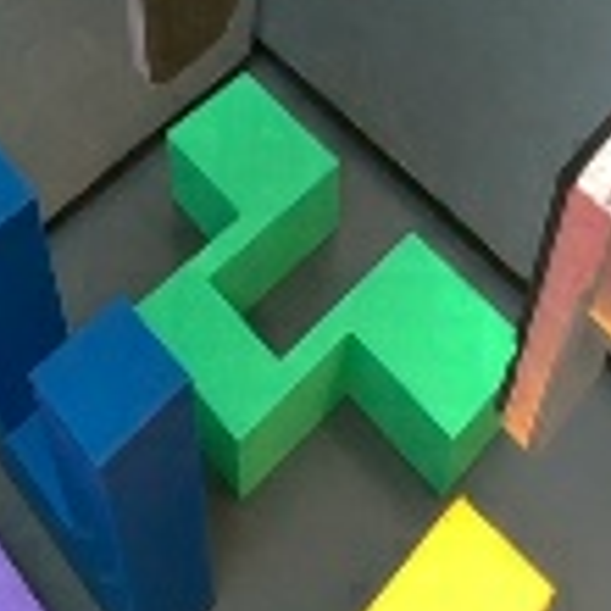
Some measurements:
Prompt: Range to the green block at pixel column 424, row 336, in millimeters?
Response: Roughly 319mm from the viewpoint.

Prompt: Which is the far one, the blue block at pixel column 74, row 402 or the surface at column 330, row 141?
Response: The surface at column 330, row 141 is farther.

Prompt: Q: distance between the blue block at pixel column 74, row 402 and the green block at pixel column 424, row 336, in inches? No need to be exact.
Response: Best guess: 6in.

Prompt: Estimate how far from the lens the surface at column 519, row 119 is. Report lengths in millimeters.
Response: The depth is 370mm.

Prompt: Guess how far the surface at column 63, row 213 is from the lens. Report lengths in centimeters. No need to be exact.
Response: Somewhere near 39cm.

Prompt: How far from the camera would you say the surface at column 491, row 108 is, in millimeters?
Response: Maybe 376mm.

